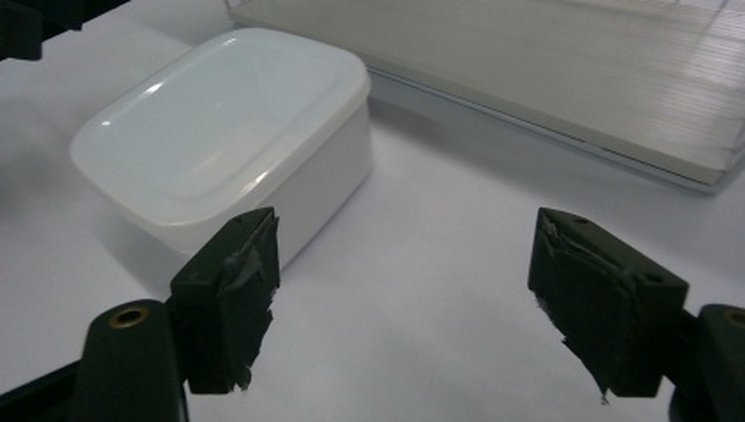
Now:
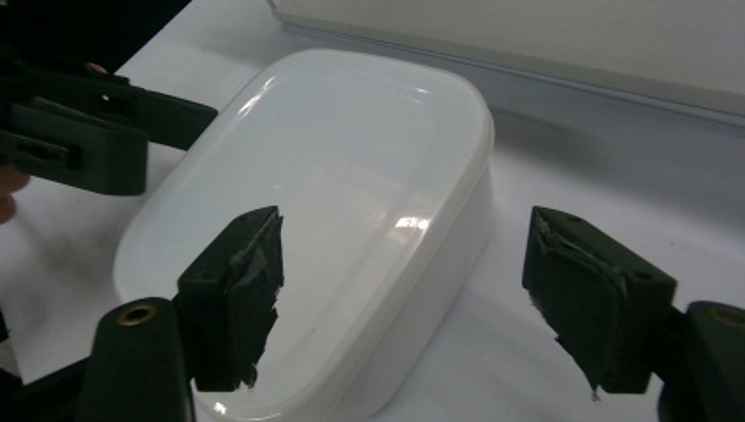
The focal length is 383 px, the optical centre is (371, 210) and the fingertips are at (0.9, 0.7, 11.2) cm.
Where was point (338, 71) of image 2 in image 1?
[274, 42]
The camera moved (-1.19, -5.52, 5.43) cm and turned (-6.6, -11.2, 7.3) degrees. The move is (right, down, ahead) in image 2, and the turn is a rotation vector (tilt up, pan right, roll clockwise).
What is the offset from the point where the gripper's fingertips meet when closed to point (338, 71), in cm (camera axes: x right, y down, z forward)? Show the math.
In image 1: (274, 42)
Lens distortion: small
Corrected for the turn = (274, 42) rotated by (6.6, 11.2, -7.3) degrees = (324, 3)
Parallax in y = 3 - 71 = -68 px
Pixels from centre = 3 - 210 = -207 px
Depth = (focal length × move down - pixels from centre × move ahead) / parallax = (383 × (-5.52) - (-207) × 5.43) / (-68) = (-2114.16 - (-1124.01)) / (-68) = -990.15 / (-68) = 14.6 cm
Right of the camera = (x - centre x) × depth / focal length = (338 - 371) × 14.6 / 383 = -1.3 cm
Down from the camera = (y - centre y) × depth / focal length = (71 - 210) × 14.6 / 383 = -5.3 cm
Offset = (right, down, depth) - fingertips = (-1.3, -5.3, 14.6) - (0.9, 0.7, 11.2) = (-2.2, -6.0, 3.4) cm
Between the fingers? no
